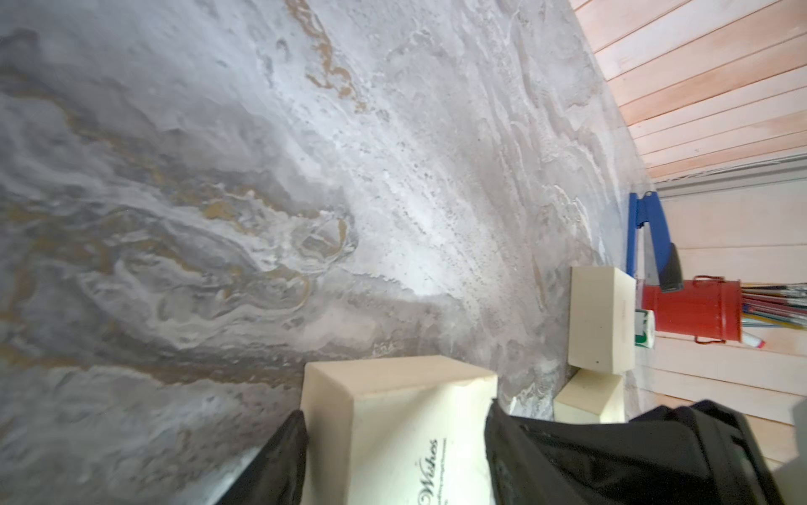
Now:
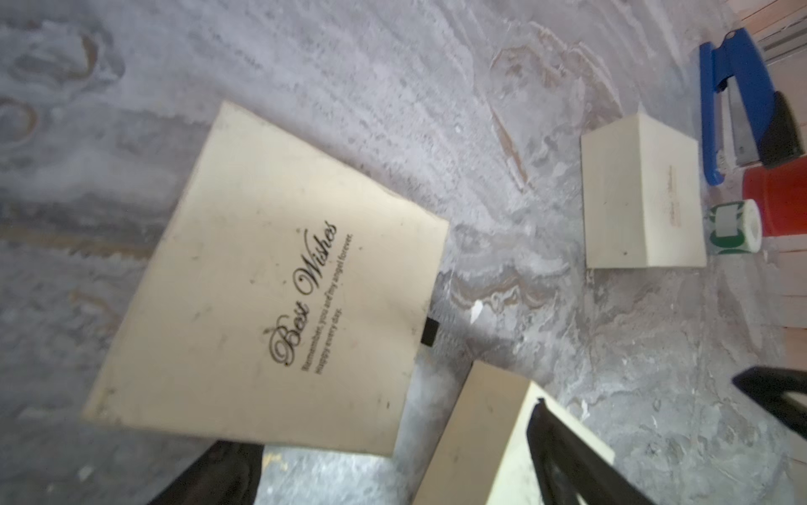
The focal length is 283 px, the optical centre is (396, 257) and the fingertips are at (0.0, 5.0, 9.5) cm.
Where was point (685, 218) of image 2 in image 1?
[628, 336]
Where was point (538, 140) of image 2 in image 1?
[552, 272]
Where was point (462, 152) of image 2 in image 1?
[516, 285]
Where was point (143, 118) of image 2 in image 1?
[363, 278]
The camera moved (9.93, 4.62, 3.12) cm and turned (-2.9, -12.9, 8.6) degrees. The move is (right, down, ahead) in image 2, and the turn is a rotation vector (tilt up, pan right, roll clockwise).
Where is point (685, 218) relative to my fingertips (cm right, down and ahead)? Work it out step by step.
Same point in image 1: (628, 336)
Lens distortion: small
Without the rotation = (628, 336) rotated by (2.9, 12.9, -8.6) degrees = (769, 290)
Shift in x = 769 - 685 = 84 px
Pixels from centre = 769 - 396 = 373 px
Depth = (focal length · move right - pixels from centre · move ahead) / shift = (283 · 9.93 - 373 · 3.12) / 84 = (2810.19 - 1163.76) / 84 = 1646.43 / 84 = 19.6 cm
Right of the camera = (x - centre x) · depth / focal length = (685 - 396) · 19.6 / 283 = 20.0 cm
Down from the camera = (y - centre y) · depth / focal length = (218 - 257) · 19.6 / 283 = -2.7 cm
Offset = (right, down, depth) - fingertips = (20.0, -2.7, 19.6) - (0.0, 5.0, 9.5) = (20.0, -7.7, 10.1) cm
Between the fingers? no
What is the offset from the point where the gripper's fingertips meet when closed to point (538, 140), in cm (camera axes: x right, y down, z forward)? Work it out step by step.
Same point in image 1: (552, 272)
Lens distortion: small
Without the rotation = (552, 272) rotated by (2.9, 12.9, -8.6) degrees = (648, 226)
Shift in x = 648 - 538 = 110 px
Pixels from centre = 648 - 396 = 252 px
Depth = (focal length · move right - pixels from centre · move ahead) / shift = (283 · 9.93 - 252 · 3.12) / 110 = (2810.19 - 786.24) / 110 = 2023.95 / 110 = 18.4 cm
Right of the camera ≈ 9.3 cm
Down from the camera ≈ -7.2 cm
Offset = (right, down, depth) - fingertips = (9.3, -7.2, 18.4) - (0.0, 5.0, 9.5) = (9.3, -12.2, 8.9) cm
Between the fingers? no
